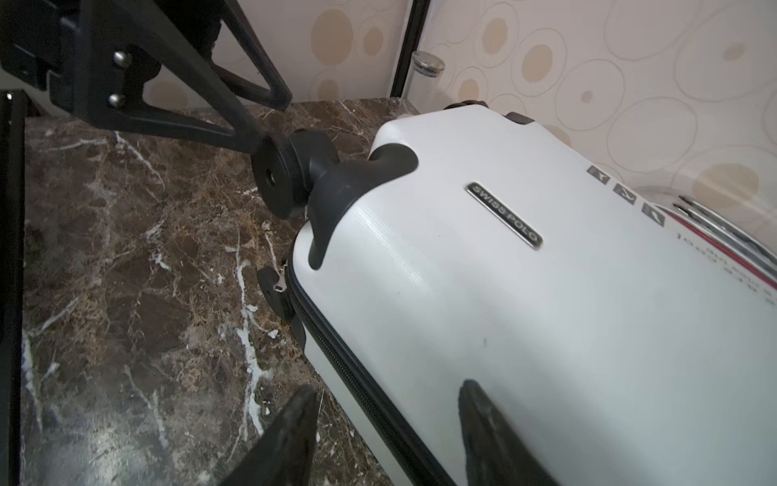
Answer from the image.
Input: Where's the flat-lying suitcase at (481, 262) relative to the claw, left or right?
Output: Right
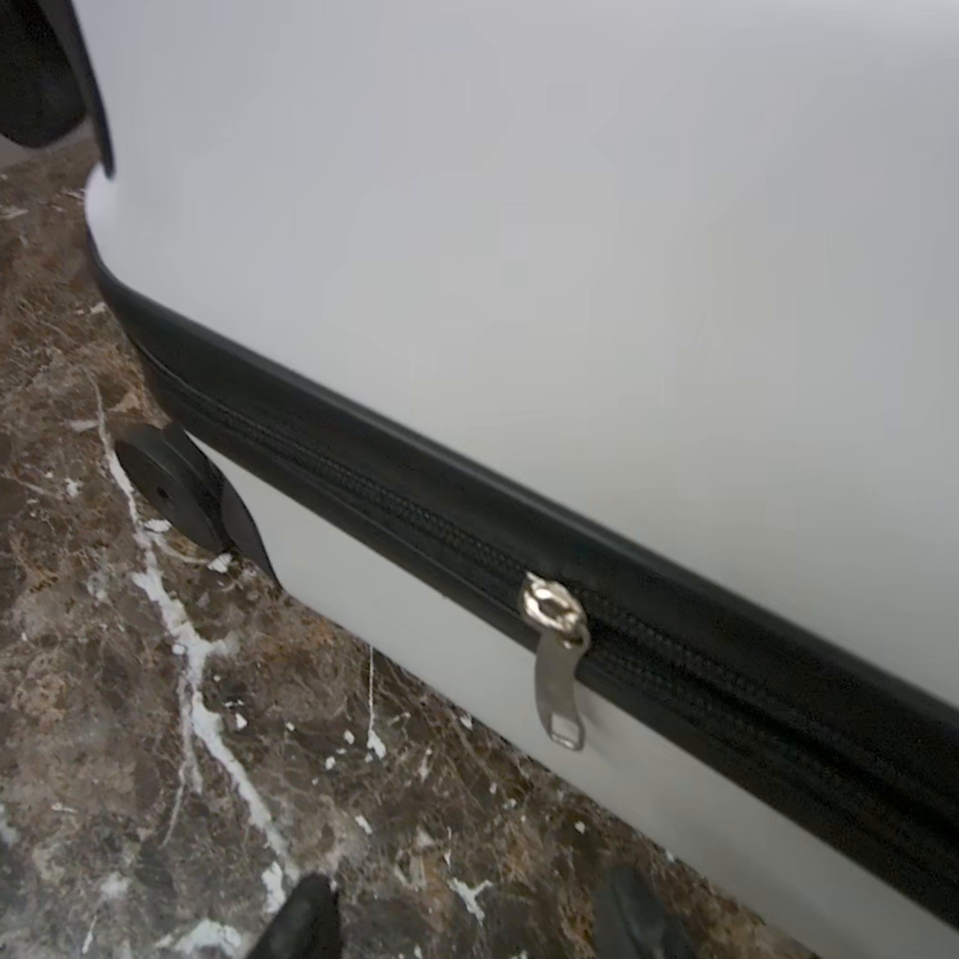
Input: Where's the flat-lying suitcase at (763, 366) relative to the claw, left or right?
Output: Right
